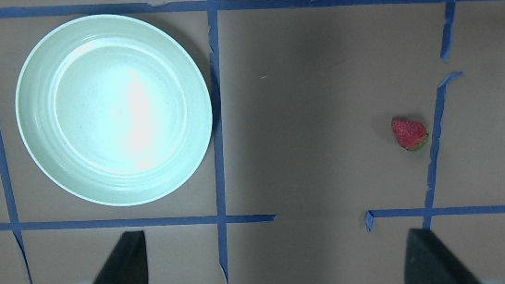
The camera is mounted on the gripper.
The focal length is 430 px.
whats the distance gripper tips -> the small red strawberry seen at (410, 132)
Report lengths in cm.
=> 33.5 cm.
